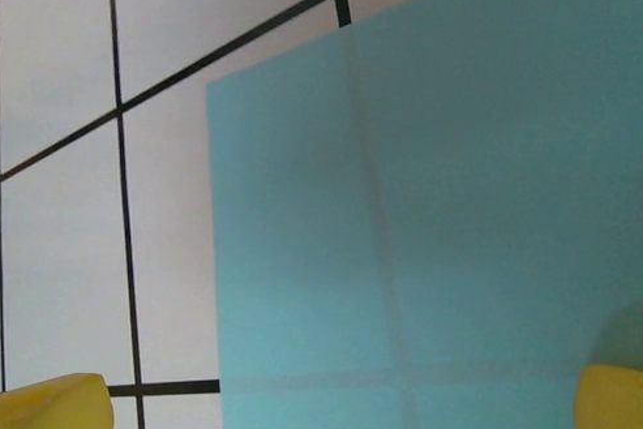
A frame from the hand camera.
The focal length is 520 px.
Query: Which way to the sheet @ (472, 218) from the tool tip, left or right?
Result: Right, no doubt.
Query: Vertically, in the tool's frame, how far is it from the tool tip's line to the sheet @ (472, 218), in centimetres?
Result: About 2.2 cm up.
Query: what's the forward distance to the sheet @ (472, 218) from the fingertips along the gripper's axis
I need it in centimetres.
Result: Approximately 2.9 cm.
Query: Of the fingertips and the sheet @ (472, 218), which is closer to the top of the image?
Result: The sheet @ (472, 218) is closer to the top edge than the fingertips.
